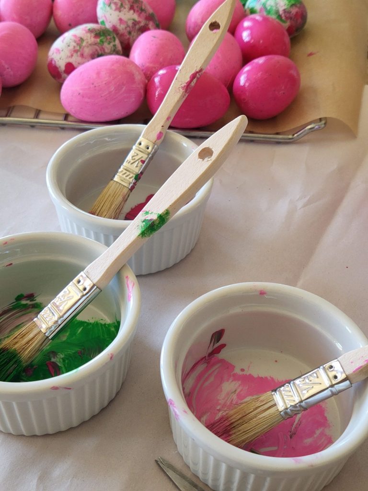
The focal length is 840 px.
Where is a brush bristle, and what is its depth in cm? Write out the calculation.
Location: (247, 420)
Opposite edges: (215, 434), (276, 406)
Size in pixels = √((276 − 215)² + (434 − 406)²) = 67 px
Physical size ≈ 2.9 cm
Distance from the camera = focal length × physical size / size in pixels = 840 × 2.9 / 67 = 36.4 cm
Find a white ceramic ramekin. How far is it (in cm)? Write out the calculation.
Location: (97, 171)
Opposite edges: (57, 151), (197, 238)
Size in pixels = √((197 − 57)² + (238 − 151)²) = 165 px
Physical size ≈ 9.1 cm
Distance from the camera = focal length × physical size / size in pixels = 840 × 9.1 / 165 = 46.3 cm
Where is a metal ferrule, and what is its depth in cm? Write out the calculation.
Location: (311, 389)
Opposite edges: (278, 406), (344, 372)
Size in pixels = √((344 − 278)² + (406 − 372)²) = 74 px
Physical size ≈ 3.2 cm
Distance from the camera = focal length × physical size / size in pixels = 840 × 3.2 / 74 = 36.3 cm
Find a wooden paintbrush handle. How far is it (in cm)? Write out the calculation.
Location: (168, 200)
Opposite edges: (92, 281), (245, 117)
Size in pixels = √((245 − 92)² + (281 − 117)²) = 224 px
Physical size ≈ 10.1 cm
Distance from the camera = focal length × physical size / size in pixels = 840 × 10.1 / 224 = 37.9 cm
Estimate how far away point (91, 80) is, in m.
0.506
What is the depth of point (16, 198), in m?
0.506
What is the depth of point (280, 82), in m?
0.529
